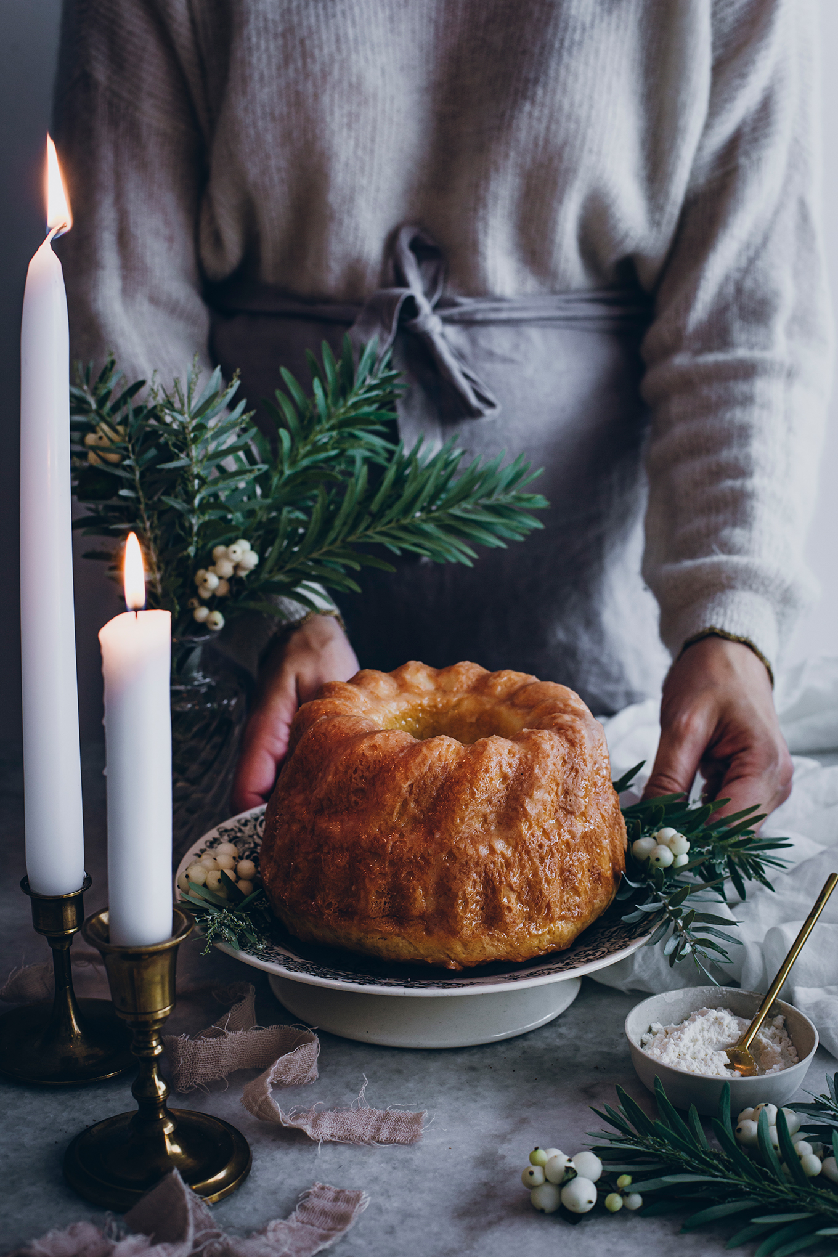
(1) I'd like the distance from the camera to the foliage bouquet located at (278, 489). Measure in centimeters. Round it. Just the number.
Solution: 93
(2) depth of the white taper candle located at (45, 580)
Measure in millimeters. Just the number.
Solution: 619
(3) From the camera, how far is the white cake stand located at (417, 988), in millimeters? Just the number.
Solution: 655
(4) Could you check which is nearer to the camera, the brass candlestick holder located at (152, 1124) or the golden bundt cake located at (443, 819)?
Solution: brass candlestick holder
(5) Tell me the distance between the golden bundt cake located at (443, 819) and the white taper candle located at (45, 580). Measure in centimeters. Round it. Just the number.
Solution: 23
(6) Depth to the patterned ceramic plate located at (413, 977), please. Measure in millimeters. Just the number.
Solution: 689
